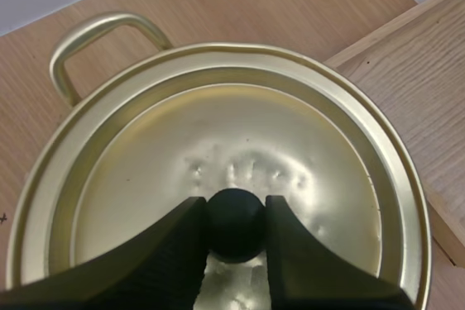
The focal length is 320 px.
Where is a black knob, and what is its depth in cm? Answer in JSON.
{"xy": [236, 222], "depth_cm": 11.3}
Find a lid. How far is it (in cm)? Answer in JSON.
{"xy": [273, 121], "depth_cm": 15.0}
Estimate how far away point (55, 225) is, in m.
0.127
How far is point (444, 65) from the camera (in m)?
0.245
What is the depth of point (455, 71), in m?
0.245
